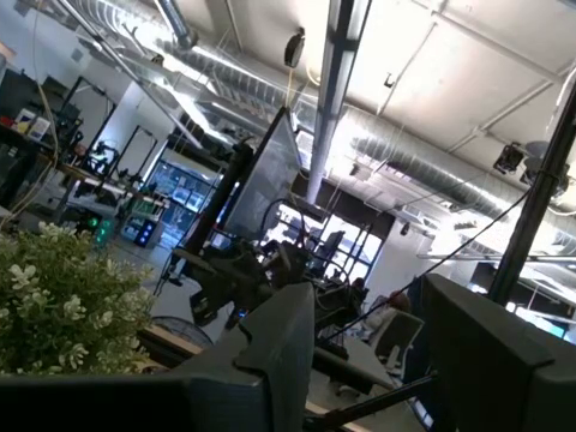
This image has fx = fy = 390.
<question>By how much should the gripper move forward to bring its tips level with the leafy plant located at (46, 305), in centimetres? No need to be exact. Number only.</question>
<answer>16</answer>
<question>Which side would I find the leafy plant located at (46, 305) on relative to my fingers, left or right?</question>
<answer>left</answer>
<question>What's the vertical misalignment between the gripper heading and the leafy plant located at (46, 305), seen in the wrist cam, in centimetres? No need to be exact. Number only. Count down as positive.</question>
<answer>11</answer>
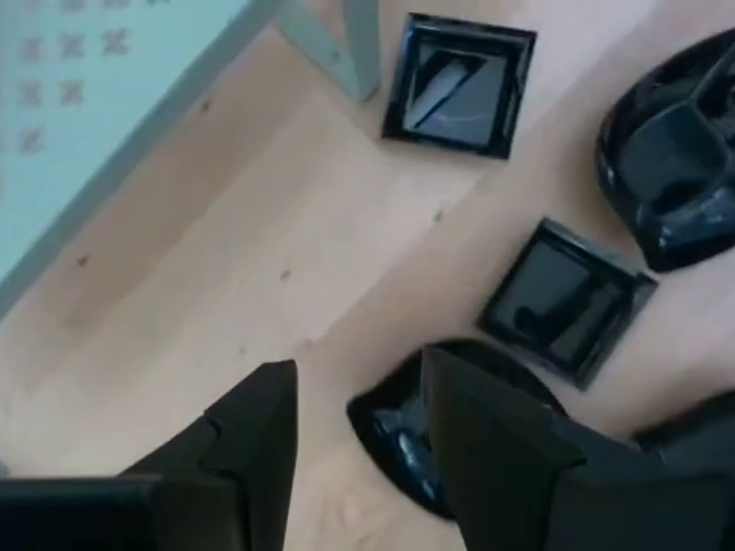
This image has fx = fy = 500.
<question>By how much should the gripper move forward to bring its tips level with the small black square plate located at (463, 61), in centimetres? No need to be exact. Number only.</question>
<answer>16</answer>
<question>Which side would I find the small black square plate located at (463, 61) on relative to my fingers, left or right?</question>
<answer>right</answer>
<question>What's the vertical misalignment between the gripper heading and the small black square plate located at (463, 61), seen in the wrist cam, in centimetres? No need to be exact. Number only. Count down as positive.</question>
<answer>-7</answer>
